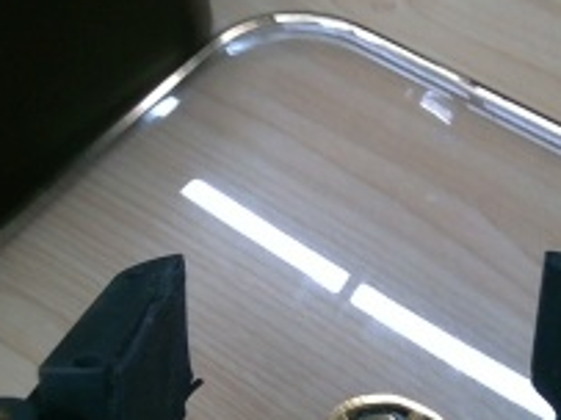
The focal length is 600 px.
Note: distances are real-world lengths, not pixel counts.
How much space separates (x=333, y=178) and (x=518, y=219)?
0.057 m

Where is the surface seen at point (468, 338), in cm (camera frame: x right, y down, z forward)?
(5.0, 3.4, 15.5)

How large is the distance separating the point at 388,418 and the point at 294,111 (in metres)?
0.111

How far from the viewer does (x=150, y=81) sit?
20.1cm

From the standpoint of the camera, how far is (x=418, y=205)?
0.587 feet

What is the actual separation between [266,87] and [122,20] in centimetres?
5.2

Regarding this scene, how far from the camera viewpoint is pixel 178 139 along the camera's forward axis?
19.7 cm

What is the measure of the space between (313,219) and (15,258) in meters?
0.086

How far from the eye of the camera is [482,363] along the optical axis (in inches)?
5.94

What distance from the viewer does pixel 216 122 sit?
0.200m

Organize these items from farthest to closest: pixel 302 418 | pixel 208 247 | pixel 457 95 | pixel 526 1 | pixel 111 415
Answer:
1. pixel 526 1
2. pixel 457 95
3. pixel 208 247
4. pixel 302 418
5. pixel 111 415

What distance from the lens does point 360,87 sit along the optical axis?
0.206 m

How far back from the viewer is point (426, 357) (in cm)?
15.3

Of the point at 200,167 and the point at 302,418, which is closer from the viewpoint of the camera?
the point at 302,418

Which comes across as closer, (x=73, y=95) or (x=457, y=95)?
(x=73, y=95)

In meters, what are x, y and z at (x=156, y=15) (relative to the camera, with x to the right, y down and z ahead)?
(-0.037, -0.058, 0.187)

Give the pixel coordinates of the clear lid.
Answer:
(554, 156)

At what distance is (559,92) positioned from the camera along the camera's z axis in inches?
7.93
